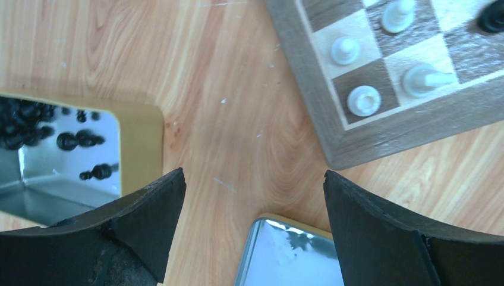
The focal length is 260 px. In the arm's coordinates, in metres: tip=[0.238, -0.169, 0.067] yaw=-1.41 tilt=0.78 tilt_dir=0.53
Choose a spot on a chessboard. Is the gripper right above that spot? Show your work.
Chessboard: pixel (443, 42)
Going straight down, the gripper lands at: (278, 156)
Gap right in the image ≈ 0.095 m
Gap up in the image ≈ 0.076 m
Image right, in the arm's axes = (cos(yaw), sin(yaw)) = (cos(-1.41), sin(-1.41)) = (0.160, -0.987)
Image up, in the arm's axes = (-sin(yaw), cos(yaw)) = (0.987, 0.160)
Move = gap right · image right + gap up · image up = 0.095 · (0.160, -0.987) + 0.076 · (0.987, 0.160) = (0.090, -0.082) m
New position = tip + move = (0.238, -0.169) + (0.090, -0.082) = (0.328, -0.251) m
Length of the move = √(0.090² + (-0.082)²) = 0.122 m
Lined up (within 0.02 m)? 0.122 ≥ 0.02, so no
